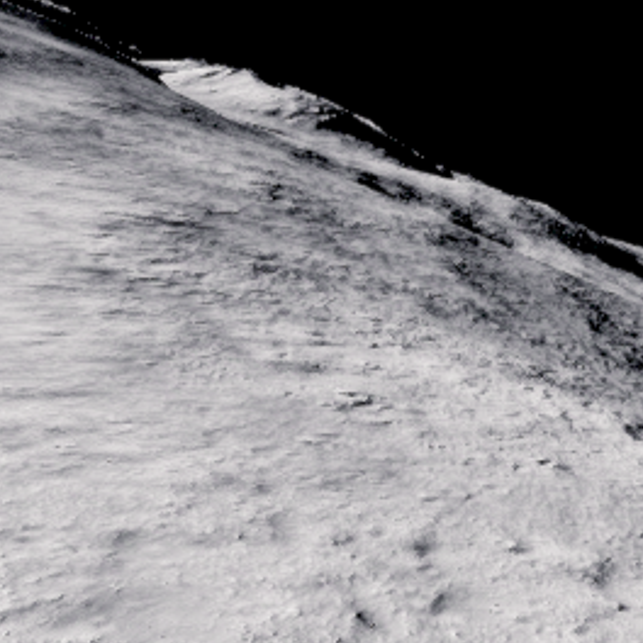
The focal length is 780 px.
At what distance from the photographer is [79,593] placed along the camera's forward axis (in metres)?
8.67

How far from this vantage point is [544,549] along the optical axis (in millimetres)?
12391

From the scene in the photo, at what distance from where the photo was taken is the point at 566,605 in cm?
1026

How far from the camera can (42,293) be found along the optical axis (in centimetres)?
2903

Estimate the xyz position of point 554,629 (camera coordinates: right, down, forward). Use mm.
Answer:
(2957, 3907, 9436)

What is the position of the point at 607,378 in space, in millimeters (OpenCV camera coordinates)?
(19688, 4015, 50601)

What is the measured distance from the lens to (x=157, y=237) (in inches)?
1919

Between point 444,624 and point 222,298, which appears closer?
point 444,624

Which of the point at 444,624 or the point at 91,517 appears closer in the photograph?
the point at 444,624

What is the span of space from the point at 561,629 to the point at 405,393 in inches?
597

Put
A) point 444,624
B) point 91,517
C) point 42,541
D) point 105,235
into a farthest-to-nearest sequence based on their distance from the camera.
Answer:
point 105,235, point 91,517, point 42,541, point 444,624

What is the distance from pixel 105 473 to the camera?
487 inches

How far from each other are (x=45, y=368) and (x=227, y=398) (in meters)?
3.90

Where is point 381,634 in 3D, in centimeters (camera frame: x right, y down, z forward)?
(72, 350, 870)

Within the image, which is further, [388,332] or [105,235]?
[105,235]

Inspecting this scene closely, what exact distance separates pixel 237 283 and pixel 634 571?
31.4 m

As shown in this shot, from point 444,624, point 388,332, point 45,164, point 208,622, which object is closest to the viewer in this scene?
point 208,622

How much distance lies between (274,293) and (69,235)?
1062 centimetres

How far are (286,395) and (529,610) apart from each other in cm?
1120

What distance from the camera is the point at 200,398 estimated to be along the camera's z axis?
723 inches

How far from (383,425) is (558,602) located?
9220mm

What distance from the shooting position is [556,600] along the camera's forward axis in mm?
10366

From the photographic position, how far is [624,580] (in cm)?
1162
